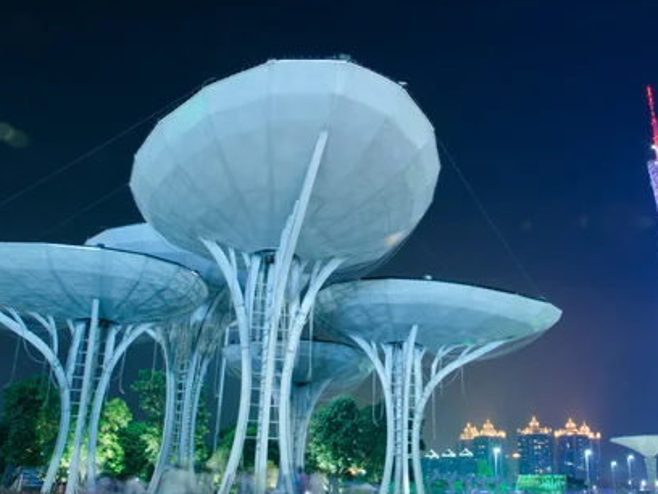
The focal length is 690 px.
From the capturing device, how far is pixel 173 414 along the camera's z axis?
51.7 metres

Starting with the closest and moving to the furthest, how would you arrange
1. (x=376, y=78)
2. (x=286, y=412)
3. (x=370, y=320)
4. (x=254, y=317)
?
(x=376, y=78) → (x=286, y=412) → (x=254, y=317) → (x=370, y=320)

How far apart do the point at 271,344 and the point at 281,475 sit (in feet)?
18.5

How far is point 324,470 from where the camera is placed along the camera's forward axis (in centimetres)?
6836

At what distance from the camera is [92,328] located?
134ft

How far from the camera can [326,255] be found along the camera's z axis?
34.6 meters

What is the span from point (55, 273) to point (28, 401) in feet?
52.0

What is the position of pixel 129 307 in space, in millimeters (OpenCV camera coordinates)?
(-11768, 3570, 41838)

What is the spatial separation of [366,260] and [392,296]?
525 centimetres

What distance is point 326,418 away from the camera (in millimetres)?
66593

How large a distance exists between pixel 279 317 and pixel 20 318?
1893cm

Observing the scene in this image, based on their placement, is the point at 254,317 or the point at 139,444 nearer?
the point at 254,317

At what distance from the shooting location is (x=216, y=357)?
196ft

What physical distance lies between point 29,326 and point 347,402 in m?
29.4

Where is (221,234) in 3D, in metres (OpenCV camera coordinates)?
(-5.02, -0.58, 32.75)

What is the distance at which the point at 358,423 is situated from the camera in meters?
63.6

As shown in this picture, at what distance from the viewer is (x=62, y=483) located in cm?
5154

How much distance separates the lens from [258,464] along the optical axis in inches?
1165

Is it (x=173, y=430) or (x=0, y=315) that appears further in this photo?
(x=173, y=430)

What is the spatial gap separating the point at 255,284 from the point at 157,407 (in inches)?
1387

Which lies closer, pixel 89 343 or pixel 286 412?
pixel 286 412

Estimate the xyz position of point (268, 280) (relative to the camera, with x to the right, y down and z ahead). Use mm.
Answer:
(-2903, 1596, 33678)

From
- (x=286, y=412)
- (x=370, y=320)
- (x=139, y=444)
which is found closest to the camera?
(x=286, y=412)
